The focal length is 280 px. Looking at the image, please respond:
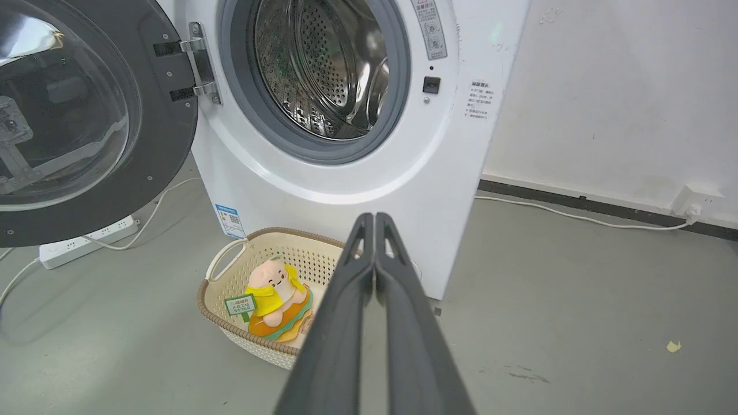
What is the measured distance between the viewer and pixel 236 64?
503 millimetres

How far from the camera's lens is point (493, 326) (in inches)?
24.70

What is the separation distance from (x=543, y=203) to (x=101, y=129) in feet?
3.834

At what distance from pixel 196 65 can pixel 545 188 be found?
1.028m

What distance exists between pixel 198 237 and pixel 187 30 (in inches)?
22.47

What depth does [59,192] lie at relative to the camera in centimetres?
39.7

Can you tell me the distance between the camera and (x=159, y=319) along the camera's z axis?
62.6 cm

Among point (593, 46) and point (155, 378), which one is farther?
point (593, 46)

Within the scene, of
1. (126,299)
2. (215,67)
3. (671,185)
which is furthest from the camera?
(671,185)

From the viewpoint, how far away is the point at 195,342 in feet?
1.914

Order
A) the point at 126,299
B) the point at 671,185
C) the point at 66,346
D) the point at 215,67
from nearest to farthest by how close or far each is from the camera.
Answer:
the point at 215,67, the point at 66,346, the point at 126,299, the point at 671,185

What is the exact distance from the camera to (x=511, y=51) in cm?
33.0

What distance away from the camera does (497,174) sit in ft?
3.216

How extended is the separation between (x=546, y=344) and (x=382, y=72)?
772mm

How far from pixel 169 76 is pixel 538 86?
34.94 inches

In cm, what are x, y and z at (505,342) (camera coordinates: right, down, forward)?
(29.9, 29.6, 59.8)

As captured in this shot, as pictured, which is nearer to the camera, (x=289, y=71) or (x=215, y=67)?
(x=215, y=67)

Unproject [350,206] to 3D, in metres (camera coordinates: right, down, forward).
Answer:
(-0.031, 0.004, 0.563)

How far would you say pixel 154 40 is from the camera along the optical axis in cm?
42.9

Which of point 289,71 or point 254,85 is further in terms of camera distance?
point 289,71

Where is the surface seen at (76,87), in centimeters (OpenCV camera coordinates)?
(-40.6, -16.5, 37.6)

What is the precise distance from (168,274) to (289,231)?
37.8 cm

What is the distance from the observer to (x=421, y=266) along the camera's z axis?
23.43 inches
